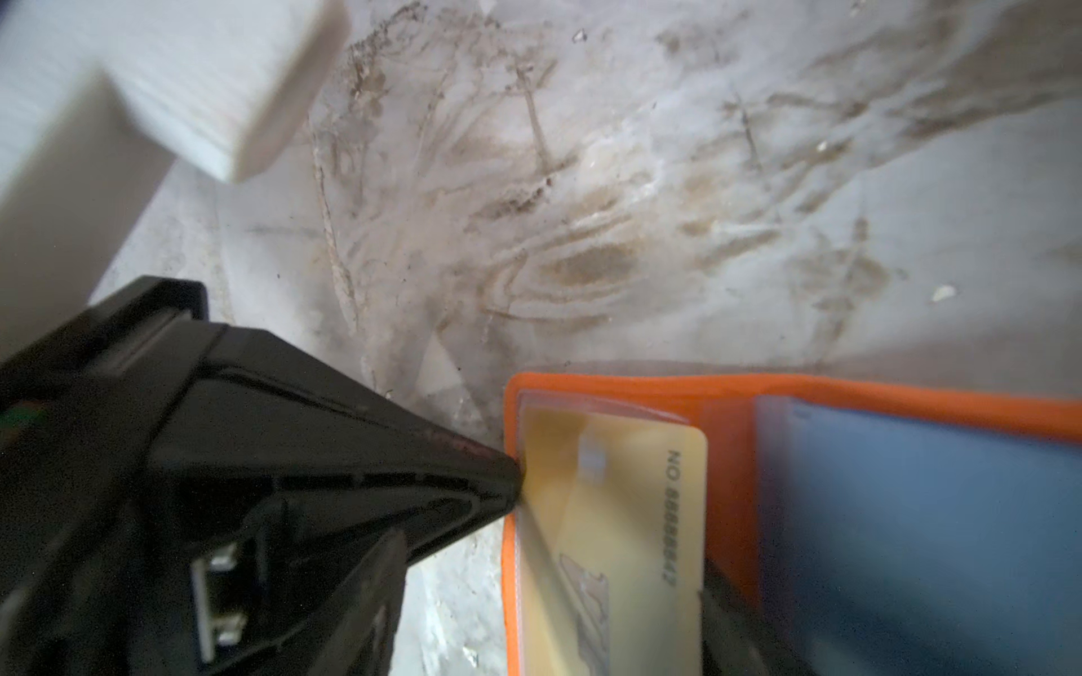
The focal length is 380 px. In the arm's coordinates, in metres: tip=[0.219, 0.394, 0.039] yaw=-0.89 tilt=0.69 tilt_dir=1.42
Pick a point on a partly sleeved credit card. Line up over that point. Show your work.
Partly sleeved credit card: at (620, 514)
Going straight down, the gripper lands at: (543, 538)
Offset right in the image ≈ 0.023 m
Offset up in the image ≈ 0.012 m
Image right, in the arm's axes = (cos(yaw), sin(yaw)) = (cos(-0.89), sin(-0.89)) = (0.629, -0.777)
Image up, in the arm's axes = (-sin(yaw), cos(yaw)) = (0.777, 0.629)
Move = offset right · image right + offset up · image up = 0.023 · (0.629, -0.777) + 0.012 · (0.777, 0.629) = (0.024, -0.010) m
Goal = tip + move = (0.219, 0.394) + (0.024, -0.010) = (0.243, 0.384) m
Length of the move = √(0.024² + (-0.010)²) = 0.026 m
Already lined up (within 0.02 m)? 0.026 ≥ 0.02, so no
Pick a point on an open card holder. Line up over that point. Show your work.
Open card holder: at (728, 497)
Going straight down, the gripper lands at: (543, 538)
Offset right in the image ≈ 0.044 m
Offset up in the image ≈ 0.015 m
Image right, in the arm's axes = (cos(yaw), sin(yaw)) = (cos(-0.89), sin(-0.89)) = (0.629, -0.777)
Image up, in the arm's axes = (-sin(yaw), cos(yaw)) = (0.777, 0.629)
Move = offset right · image right + offset up · image up = 0.044 · (0.629, -0.777) + 0.015 · (0.777, 0.629) = (0.039, -0.025) m
Goal = tip + move = (0.219, 0.394) + (0.039, -0.025) = (0.258, 0.369) m
Length of the move = √(0.039² + (-0.025)²) = 0.046 m
Already lined up (within 0.02 m)? 0.046 ≥ 0.02, so no
